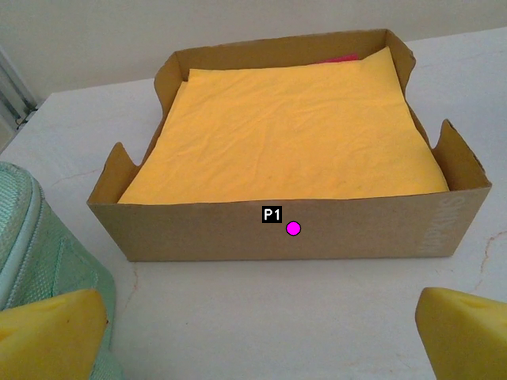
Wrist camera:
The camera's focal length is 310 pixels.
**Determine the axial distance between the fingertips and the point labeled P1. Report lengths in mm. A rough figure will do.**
73 millimeters

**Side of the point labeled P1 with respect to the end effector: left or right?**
right

